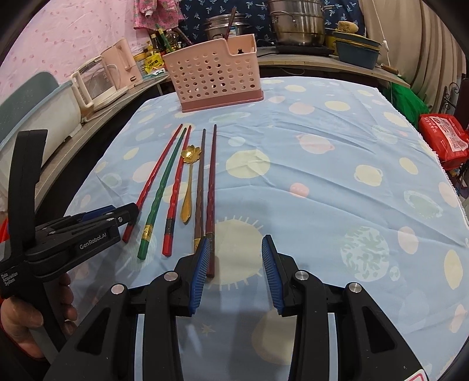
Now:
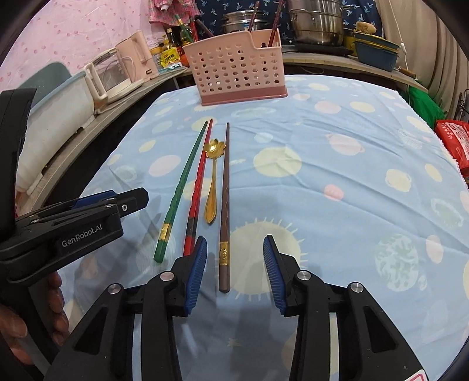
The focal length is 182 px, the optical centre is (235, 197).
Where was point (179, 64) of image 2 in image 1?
[162, 69]
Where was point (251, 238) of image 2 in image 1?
[222, 234]
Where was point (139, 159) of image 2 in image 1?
[124, 166]
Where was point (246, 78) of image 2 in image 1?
[223, 84]
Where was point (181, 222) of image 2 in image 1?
[160, 222]
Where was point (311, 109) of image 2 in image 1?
[285, 111]
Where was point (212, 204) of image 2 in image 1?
[187, 206]
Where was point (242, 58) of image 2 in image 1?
[218, 65]
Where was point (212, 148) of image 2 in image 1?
[188, 154]
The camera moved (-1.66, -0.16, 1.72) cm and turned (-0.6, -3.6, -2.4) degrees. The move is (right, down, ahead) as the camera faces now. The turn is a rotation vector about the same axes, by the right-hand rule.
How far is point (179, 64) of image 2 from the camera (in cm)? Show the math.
In image 1: (162, 69)
Lens distortion: too large to triangulate
Depth by eye ≈ 66.2 cm
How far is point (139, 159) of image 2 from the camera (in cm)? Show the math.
In image 1: (124, 166)
Lens distortion: too large to triangulate
Depth by eye ≈ 26.7 cm
